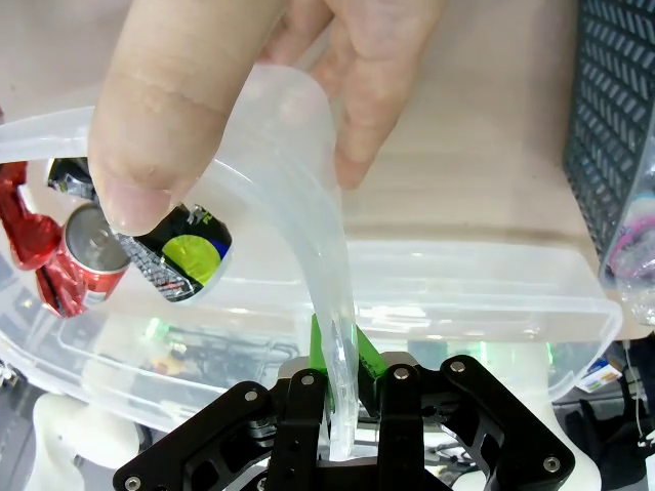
Say the depth of the spot at (350, 202). Reply in plain English.
Answer: About 35.3 cm.
Depth estimate for the spot at (462, 86), please. Reply in plain English.
Answer: Maybe 25.9 cm.
Need the camera-distance difference: the spot at (486, 188) minus the spot at (553, 129). Reply in plain English.
Answer: That's about 5.2 cm.
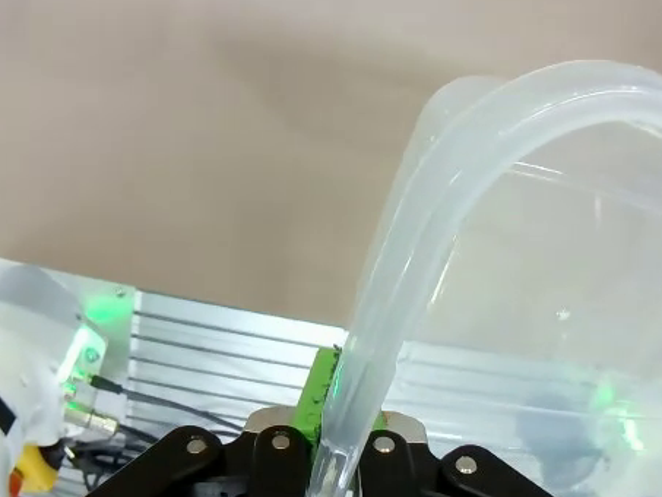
Say the depth of the tan bench @ (135, 72). Reply in plain English.
Answer: About 30.9 cm.
Depth estimate for the spot at (228, 259), please. Reply in plain English.
Answer: Maybe 36.7 cm.
Need the camera-distance difference: the spot at (295, 296) minus the spot at (377, 358). Reply in plain English.
Answer: That's about 27.5 cm.
